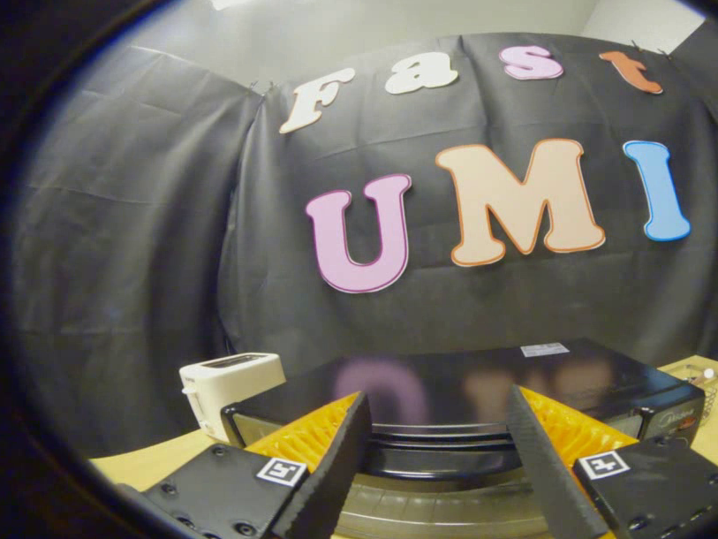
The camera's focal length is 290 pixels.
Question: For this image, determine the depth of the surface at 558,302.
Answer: 49.0 centimetres.

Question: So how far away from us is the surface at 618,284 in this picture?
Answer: 42.8 centimetres.

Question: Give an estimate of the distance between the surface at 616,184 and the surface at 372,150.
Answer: 62.5 centimetres.

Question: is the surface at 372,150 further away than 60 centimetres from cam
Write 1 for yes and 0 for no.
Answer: 1

